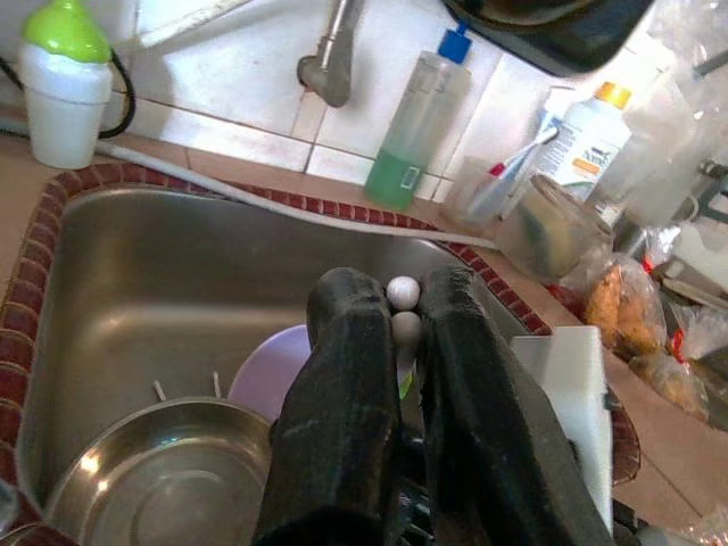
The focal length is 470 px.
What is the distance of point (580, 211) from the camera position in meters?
0.536

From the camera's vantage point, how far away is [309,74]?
46.0cm

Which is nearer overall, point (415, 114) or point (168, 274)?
point (168, 274)

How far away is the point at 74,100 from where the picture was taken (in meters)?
0.319

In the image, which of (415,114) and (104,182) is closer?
(104,182)

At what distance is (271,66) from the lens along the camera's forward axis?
0.464 m

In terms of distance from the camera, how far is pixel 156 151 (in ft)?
1.426

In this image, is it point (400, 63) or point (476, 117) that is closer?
point (400, 63)

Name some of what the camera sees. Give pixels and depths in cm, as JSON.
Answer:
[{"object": "steel bowl", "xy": [159, 501], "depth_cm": 30.3}, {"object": "slim utensil", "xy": [403, 313], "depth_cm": 9.8}]

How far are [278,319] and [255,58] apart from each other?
0.895ft

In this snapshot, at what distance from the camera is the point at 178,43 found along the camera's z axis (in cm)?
41.8

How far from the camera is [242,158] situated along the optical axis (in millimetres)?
506

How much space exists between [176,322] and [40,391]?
21.8 cm

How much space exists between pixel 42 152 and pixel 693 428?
597 millimetres

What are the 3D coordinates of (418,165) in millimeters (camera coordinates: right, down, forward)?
(60, -128, 540)

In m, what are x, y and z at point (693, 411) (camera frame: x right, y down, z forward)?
(0.318, 0.134, 0.443)

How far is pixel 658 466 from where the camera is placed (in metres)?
0.349

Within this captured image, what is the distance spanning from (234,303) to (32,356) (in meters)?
0.263
